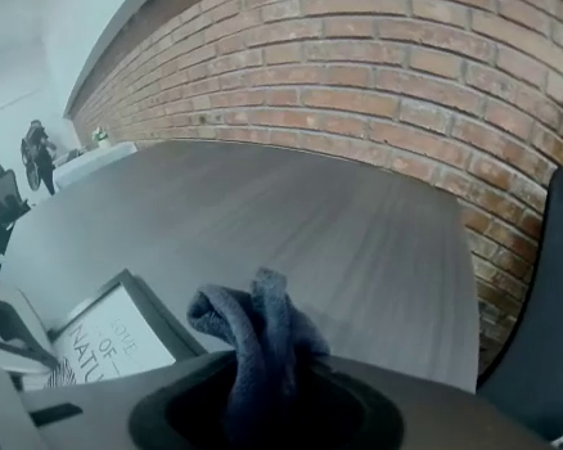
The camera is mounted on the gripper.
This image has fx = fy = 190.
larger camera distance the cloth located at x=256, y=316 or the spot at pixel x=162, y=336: the spot at pixel x=162, y=336
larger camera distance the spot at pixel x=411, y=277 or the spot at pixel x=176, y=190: the spot at pixel x=176, y=190
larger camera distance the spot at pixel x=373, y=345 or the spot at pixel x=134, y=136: the spot at pixel x=134, y=136
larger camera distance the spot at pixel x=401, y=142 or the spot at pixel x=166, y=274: the spot at pixel x=401, y=142
